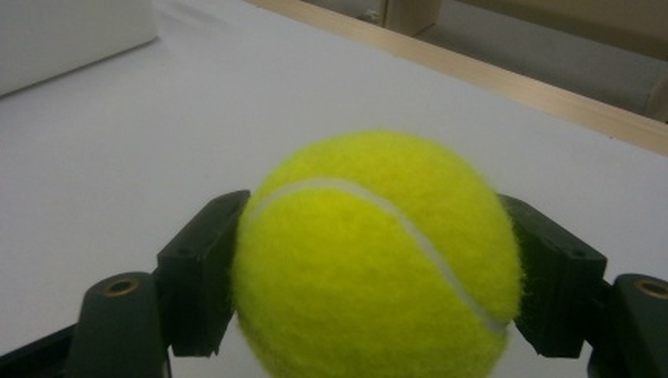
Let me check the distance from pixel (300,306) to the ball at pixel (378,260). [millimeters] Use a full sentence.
The actual distance between pixel (300,306) and the ball at pixel (378,260) is close to 17 mm.
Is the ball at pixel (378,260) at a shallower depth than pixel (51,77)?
Yes.
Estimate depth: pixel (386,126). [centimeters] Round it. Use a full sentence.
The depth of pixel (386,126) is 27 cm.
